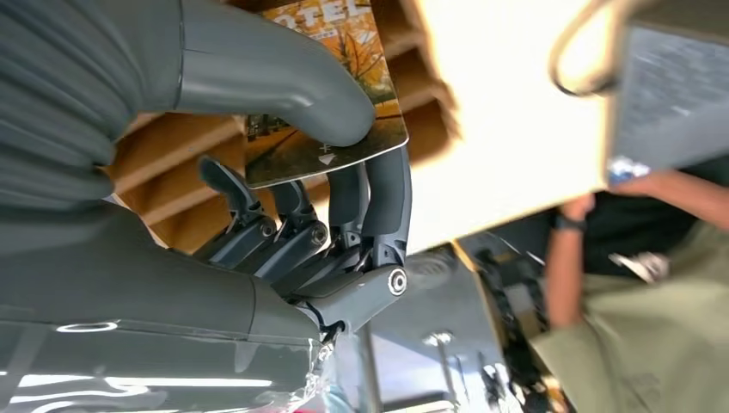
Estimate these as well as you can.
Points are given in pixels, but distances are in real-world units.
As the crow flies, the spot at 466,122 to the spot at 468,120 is 0.2 cm.
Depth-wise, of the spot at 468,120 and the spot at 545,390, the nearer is the spot at 468,120.
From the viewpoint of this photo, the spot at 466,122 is 35.8 cm away.
